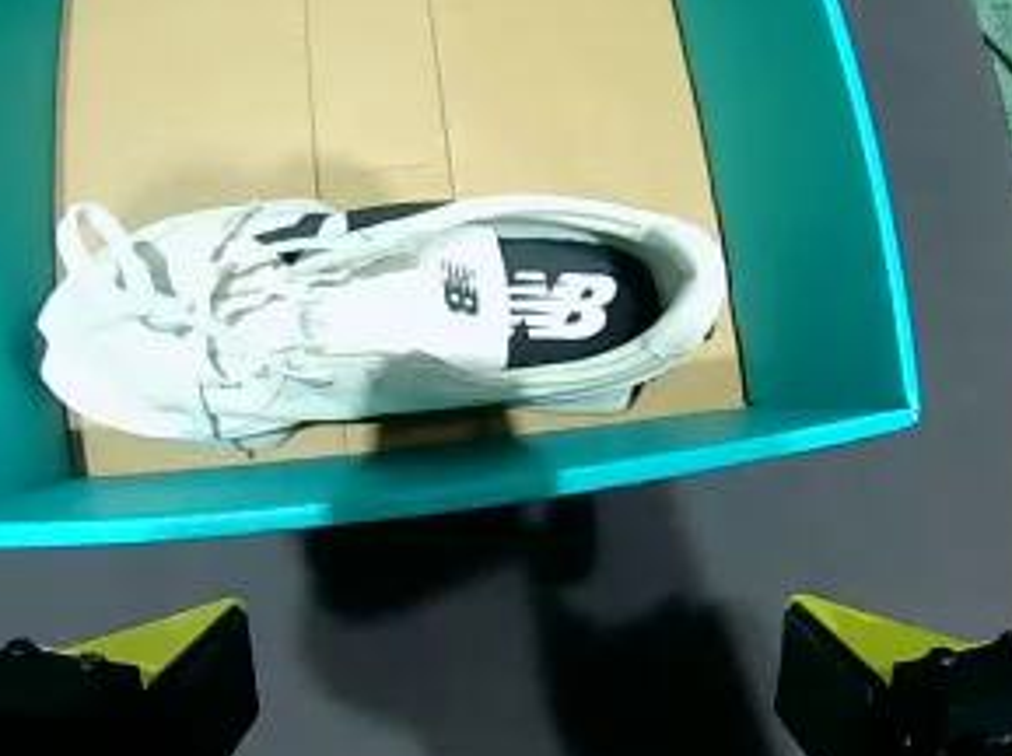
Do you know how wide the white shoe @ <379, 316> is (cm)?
7.4
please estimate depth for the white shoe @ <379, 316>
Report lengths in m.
0.262
